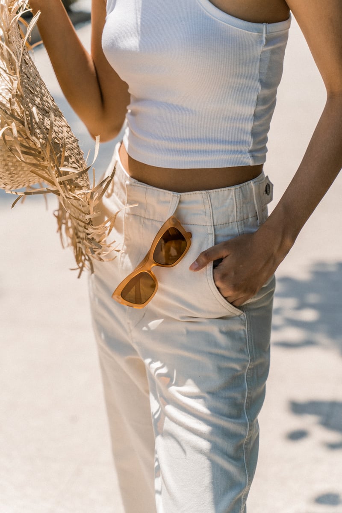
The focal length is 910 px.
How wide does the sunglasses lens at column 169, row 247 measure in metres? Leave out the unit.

0.05

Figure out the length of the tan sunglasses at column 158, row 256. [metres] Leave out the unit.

0.13

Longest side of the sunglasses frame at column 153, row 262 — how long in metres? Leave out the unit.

0.14

